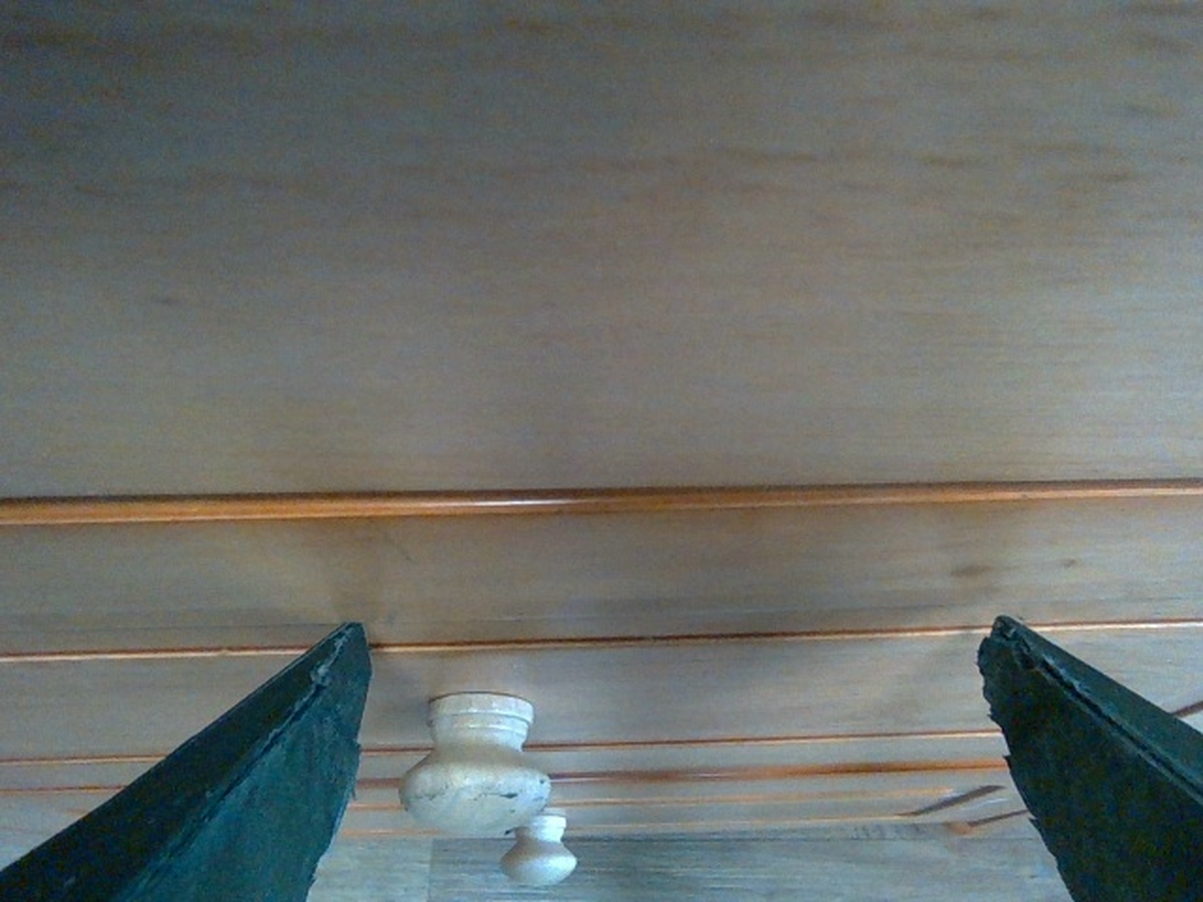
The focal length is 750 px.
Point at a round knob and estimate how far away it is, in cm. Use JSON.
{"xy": [478, 760], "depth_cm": 11.4}
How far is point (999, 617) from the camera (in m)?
0.094
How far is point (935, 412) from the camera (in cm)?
6.3
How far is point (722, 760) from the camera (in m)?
0.175
